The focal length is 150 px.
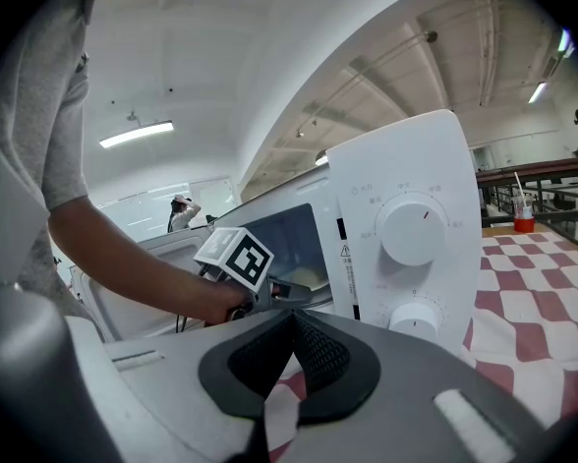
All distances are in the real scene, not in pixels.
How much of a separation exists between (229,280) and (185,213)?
1.751 meters

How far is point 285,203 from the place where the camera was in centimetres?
18.3

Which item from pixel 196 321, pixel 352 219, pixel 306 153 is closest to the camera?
pixel 352 219

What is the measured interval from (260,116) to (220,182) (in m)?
1.845

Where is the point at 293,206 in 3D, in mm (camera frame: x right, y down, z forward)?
(5, -30, 177)

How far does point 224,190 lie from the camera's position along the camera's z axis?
10.643 ft

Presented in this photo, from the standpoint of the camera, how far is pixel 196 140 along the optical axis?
2821 millimetres

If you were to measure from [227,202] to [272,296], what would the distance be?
11.347 feet

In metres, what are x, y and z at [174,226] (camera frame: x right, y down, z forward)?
(-1.277, -0.059, 1.435)

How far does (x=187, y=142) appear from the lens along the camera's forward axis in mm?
2726

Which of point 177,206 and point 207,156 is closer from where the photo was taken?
point 177,206

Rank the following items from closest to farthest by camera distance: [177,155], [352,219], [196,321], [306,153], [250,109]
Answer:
1. [352,219]
2. [196,321]
3. [250,109]
4. [177,155]
5. [306,153]

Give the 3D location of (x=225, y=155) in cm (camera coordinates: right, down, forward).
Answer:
(-151.4, -180.3, 319.2)

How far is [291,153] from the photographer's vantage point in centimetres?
440.7

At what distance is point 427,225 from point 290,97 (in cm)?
181.1

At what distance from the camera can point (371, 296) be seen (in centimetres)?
11.0

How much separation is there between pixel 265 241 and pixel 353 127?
5.024 metres

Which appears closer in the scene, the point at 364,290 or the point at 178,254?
the point at 364,290

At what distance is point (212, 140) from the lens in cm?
300.7

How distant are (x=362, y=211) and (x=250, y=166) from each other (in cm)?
294.8

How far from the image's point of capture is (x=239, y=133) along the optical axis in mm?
2666

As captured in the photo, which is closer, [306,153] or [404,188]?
[404,188]

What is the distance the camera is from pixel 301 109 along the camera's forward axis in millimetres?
1402
